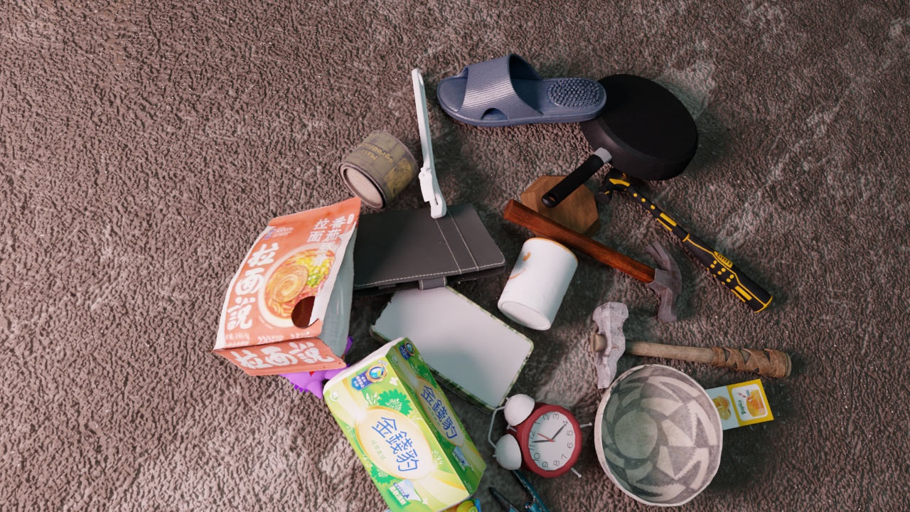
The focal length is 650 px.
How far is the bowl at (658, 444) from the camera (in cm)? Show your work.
Edges: (658, 364), (658, 506)
Real span ≈ 19.0 cm
Span in pixels = 506 - 364 = 142 px
Depth = focal length * real span / span in pixels = 650 * 19.0 / 142 = 87.0 cm
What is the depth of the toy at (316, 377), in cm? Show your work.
Edges: (283, 377), (352, 338)
Real span ≈ 10.1 cm
Span in pixels = sqrt((352 - 283)^2 + (377 - 338)^2) = 79 px
Depth = focal length * real span / span in pixels = 650 * 10.1 / 79 = 83.1 cm
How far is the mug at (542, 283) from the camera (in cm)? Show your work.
Edges: (556, 242), (520, 324)
Real span ≈ 12.7 cm
Span in pixels = sqrt((556 - 520)^2 + (324 - 242)^2) = 90 px
Depth = focal length * real span / span in pixels = 650 * 12.7 / 90 = 91.7 cm
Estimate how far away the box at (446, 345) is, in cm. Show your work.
Edges: (390, 298), (515, 381)
Real span ≈ 20.3 cm
Span in pixels = sqrt((515 - 390)^2 + (381 - 298)^2) = 150 px
Depth = focal length * real span / span in pixels = 650 * 20.3 / 150 = 88.0 cm
